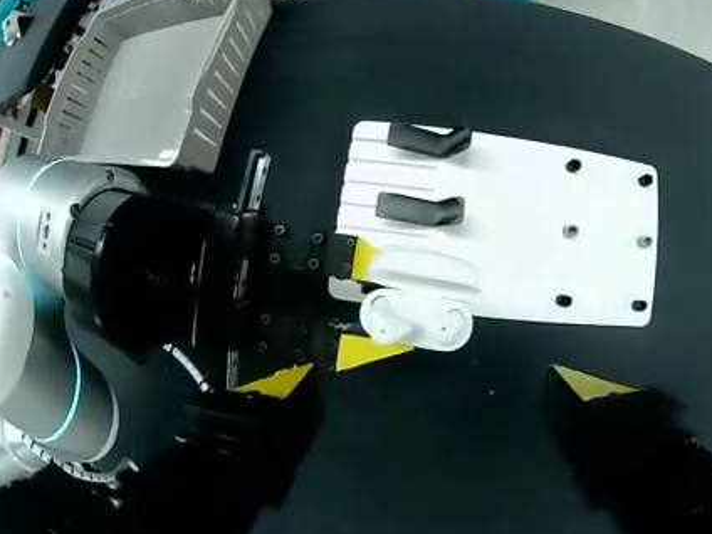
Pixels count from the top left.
A string stretched from the spot at pixel <467, 155> to the grey basket at <162, 69> would measure 0.42 meters.
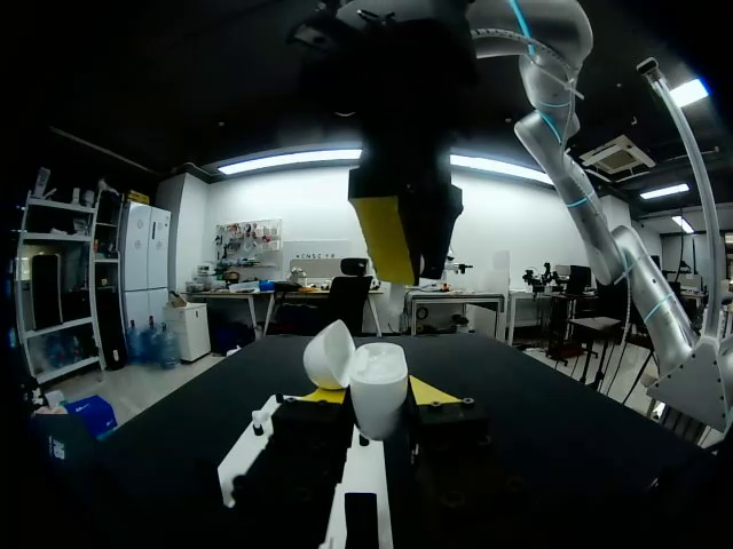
A string stretched from the spot at pixel <494, 321> to the case at <378, 388> would measure 2.99 meters.
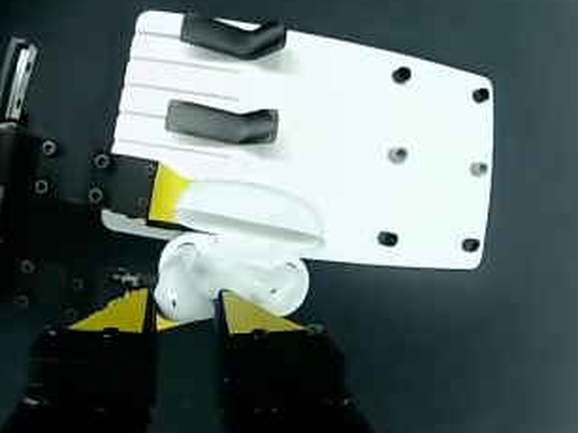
A string stretched from the spot at pixel <174, 112> to the open case at <226, 275> would measure 0.15 meters.
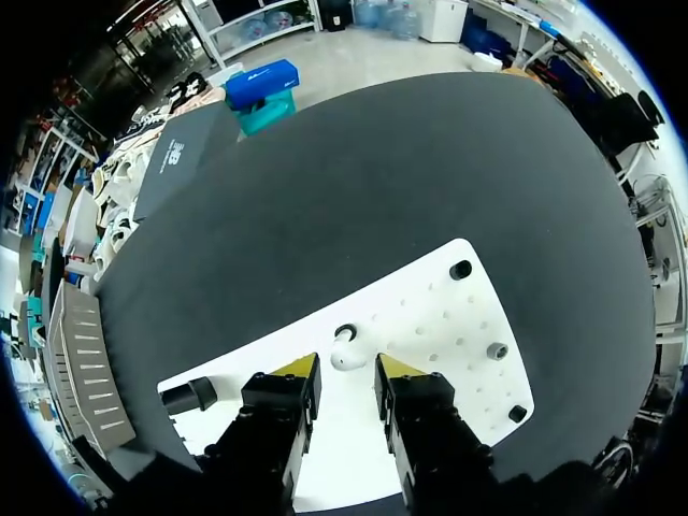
A string stretched from the spot at pixel <428, 344> to the spot at pixel <520, 298> would measure 0.08 meters.
